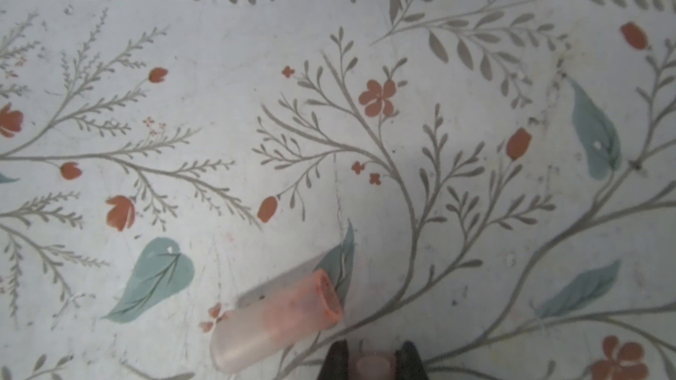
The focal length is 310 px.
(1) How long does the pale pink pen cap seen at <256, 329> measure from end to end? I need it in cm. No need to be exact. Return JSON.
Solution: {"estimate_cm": 4}
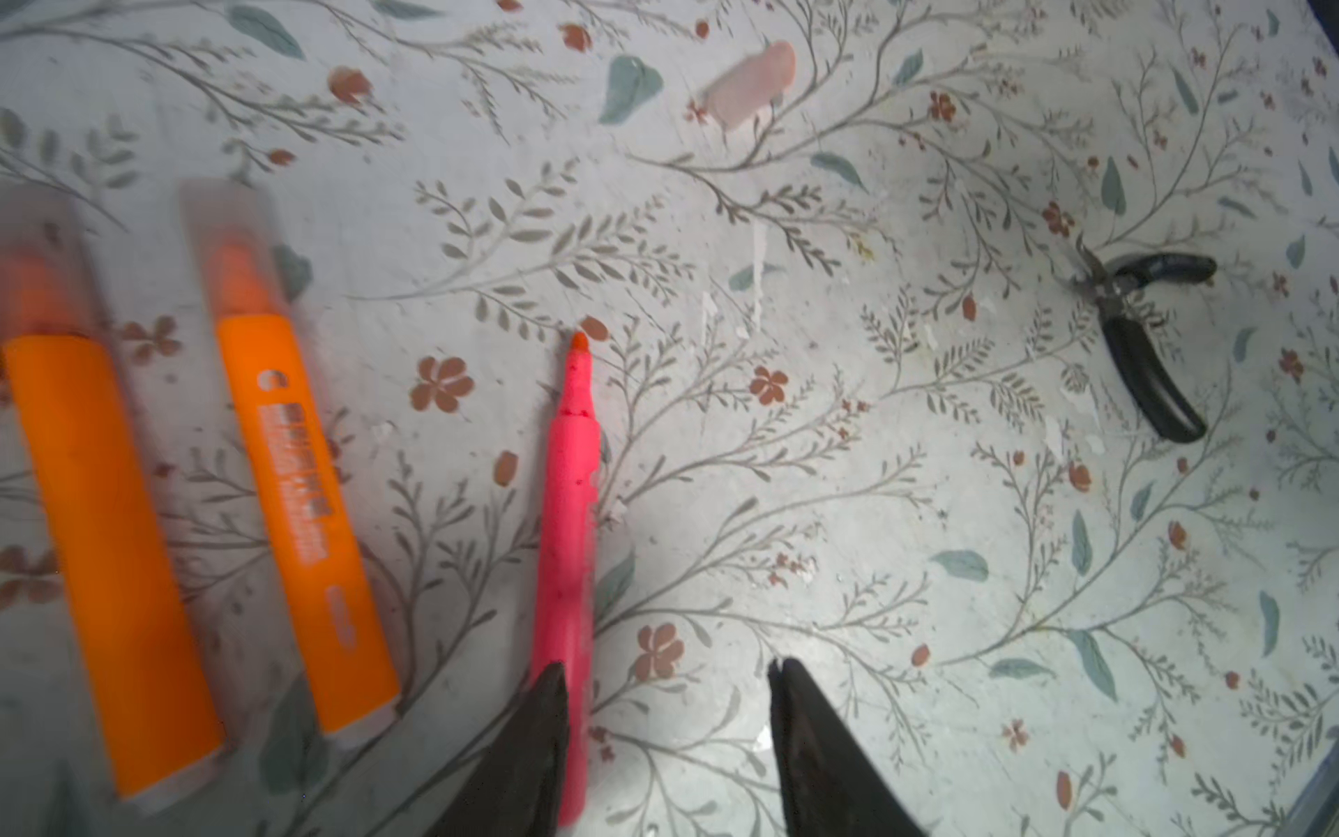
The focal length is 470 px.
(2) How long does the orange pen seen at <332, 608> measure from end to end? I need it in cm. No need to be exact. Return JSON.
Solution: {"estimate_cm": 14}
